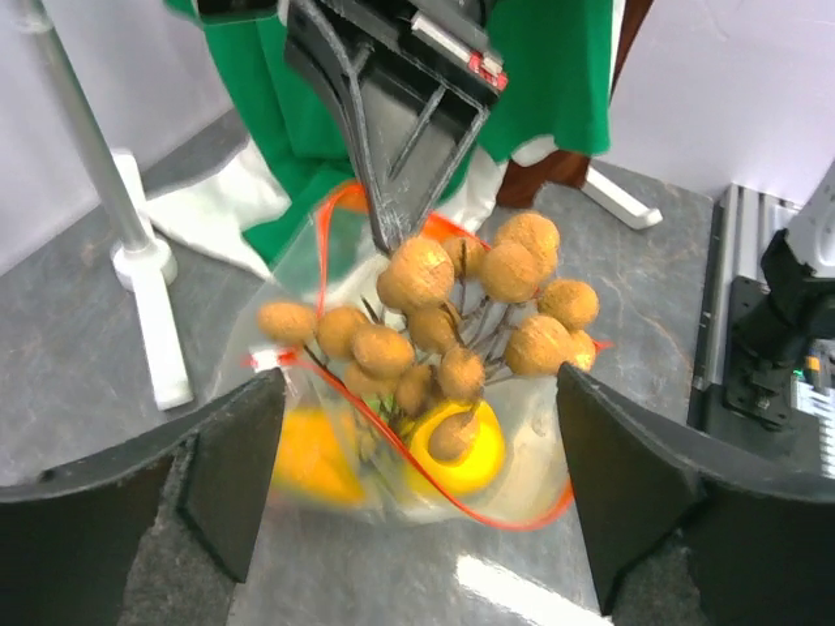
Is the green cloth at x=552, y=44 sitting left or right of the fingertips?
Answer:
Right
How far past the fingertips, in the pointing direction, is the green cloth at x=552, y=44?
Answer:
28.4 centimetres
